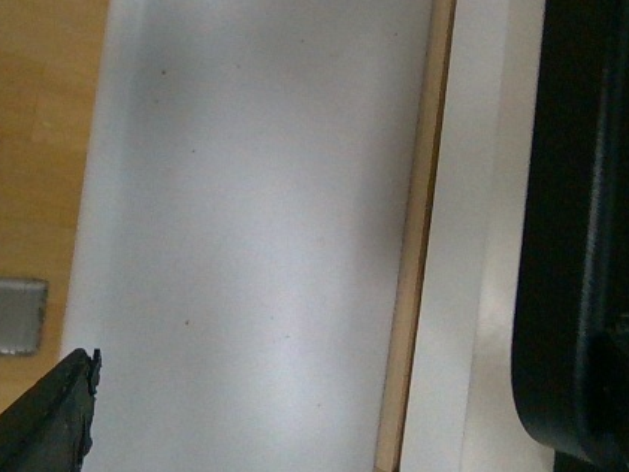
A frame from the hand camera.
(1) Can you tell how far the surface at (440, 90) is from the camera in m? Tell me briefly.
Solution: Around 0.319 metres.
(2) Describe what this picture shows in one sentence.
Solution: A close-up from a gripper-mounted camera shows a white, lightly speckled flat surface beside a narrow wooden strip, with a wood-coloured area on the left and a large dark object on the right.
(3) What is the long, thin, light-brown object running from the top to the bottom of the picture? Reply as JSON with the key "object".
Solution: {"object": "wooden strip"}
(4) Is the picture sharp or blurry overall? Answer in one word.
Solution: Blurry
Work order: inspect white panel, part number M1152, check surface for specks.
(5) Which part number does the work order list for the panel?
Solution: Part number M1152
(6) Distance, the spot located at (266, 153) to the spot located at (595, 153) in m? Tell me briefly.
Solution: Roughly 0.187 metres.
